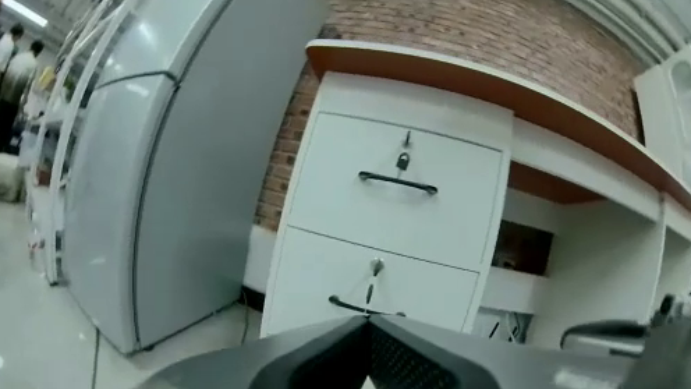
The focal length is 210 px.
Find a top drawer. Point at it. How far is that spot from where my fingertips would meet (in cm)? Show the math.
Where the fingertips would meet: pixel (375, 304), depth ≈ 11.0 cm
Top drawer: pixel (443, 226), depth ≈ 28.4 cm
Ahead = object depth - fingertip depth = 28.4 - 11.0 = 17.4 cm
Right of the fingertips ≈ 10.8 cm
Down from the fingertips ≈ -2.7 cm
Distance = √(ahead² + right² + down²) = √(17.4² + 10.8² + (-2.7)²) = 20.7 cm
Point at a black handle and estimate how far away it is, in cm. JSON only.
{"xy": [431, 190], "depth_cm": 27.7}
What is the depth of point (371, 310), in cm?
28.6
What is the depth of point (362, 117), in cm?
30.7
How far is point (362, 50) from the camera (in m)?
0.26
